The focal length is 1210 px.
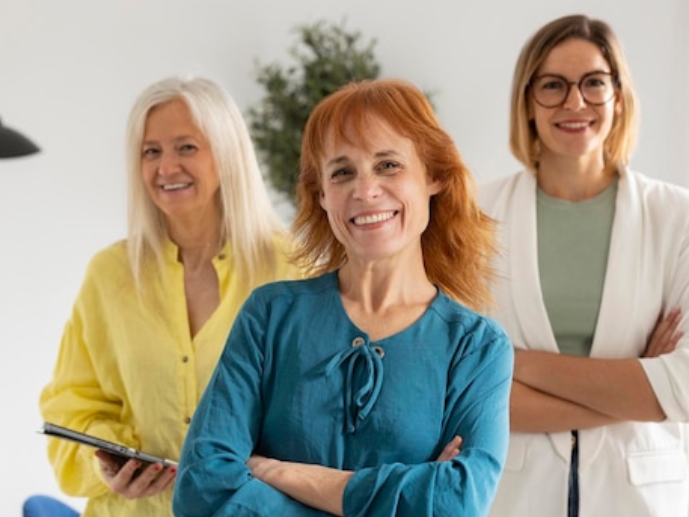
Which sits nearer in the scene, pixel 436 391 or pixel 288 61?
pixel 436 391

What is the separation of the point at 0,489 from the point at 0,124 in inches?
64.6

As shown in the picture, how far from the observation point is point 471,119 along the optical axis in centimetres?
547

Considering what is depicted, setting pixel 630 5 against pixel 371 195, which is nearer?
pixel 371 195

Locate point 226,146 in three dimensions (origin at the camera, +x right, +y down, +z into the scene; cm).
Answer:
(-23, -22, 238)

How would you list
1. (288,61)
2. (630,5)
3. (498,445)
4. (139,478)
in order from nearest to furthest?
1. (498,445)
2. (139,478)
3. (630,5)
4. (288,61)

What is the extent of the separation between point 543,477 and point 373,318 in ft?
2.87

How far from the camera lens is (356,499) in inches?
59.9

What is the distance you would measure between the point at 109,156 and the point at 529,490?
12.3 ft

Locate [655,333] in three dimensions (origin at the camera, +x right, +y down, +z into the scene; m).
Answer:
(0.63, 0.15, 2.44)

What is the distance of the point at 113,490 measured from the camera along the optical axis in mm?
2190

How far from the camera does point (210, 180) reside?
7.80 ft

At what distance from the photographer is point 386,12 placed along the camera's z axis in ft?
18.9

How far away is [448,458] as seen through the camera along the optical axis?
1576 mm

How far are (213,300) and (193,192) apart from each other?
0.21 m

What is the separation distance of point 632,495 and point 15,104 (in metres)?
3.93

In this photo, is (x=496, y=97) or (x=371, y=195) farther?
(x=496, y=97)

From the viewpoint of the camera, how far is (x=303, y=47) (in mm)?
5968

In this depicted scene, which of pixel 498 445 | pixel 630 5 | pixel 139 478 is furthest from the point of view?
pixel 630 5

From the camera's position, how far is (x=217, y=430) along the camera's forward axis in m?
1.61

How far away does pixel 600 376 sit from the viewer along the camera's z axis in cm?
231

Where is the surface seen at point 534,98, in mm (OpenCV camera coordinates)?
(401, -337, 2545)

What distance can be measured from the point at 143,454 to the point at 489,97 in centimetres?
363
